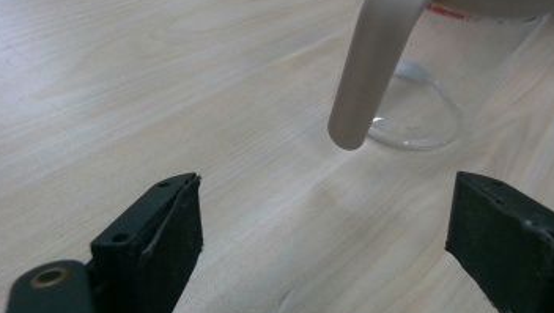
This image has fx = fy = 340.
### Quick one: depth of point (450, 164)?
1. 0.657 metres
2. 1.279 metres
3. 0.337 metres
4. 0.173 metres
4. 0.173 metres

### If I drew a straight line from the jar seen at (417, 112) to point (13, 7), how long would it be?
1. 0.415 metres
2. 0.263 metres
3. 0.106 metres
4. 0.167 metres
2. 0.263 metres

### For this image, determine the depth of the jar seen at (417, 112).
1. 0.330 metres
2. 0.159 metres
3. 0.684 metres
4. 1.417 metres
2. 0.159 metres

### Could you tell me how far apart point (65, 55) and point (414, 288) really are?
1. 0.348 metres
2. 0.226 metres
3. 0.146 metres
2. 0.226 metres

